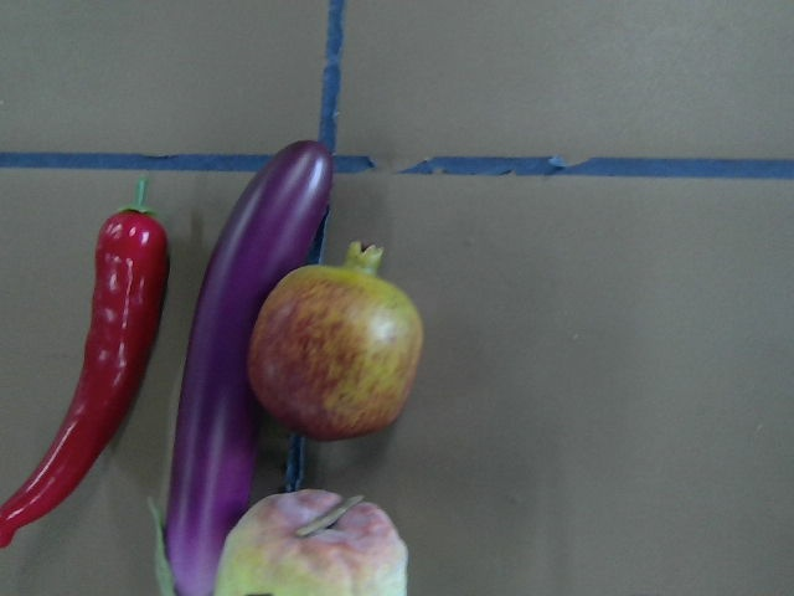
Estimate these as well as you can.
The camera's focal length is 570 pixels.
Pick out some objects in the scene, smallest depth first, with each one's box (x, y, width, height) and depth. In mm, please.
1. red and yellow pomegranate: [248, 242, 175, 199], 222 mm
2. pink and yellow apple: [213, 489, 195, 107], 224 mm
3. purple eggplant: [165, 140, 167, 456], 276 mm
4. red chili pepper: [0, 180, 169, 368], 289 mm

